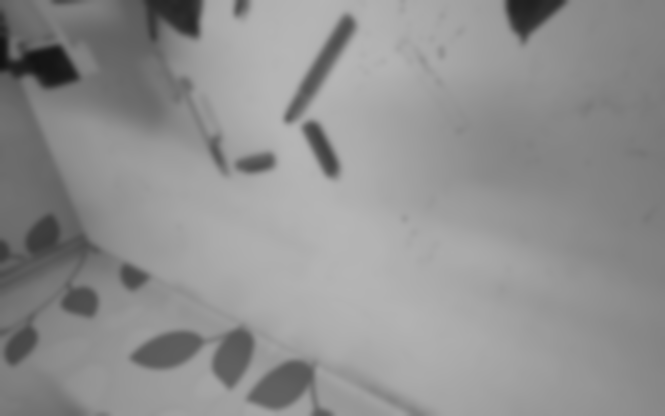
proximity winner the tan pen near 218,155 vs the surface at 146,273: The tan pen near 218,155
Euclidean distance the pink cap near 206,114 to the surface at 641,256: 0.45 m
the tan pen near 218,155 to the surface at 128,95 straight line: 0.18 m
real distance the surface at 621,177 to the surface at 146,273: 0.80 m
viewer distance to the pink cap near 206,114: 0.39 m
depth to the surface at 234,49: 0.34 m
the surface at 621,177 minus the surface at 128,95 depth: -0.26 m
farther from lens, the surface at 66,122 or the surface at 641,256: The surface at 66,122
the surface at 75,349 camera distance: 0.60 m
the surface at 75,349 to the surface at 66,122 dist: 0.39 m
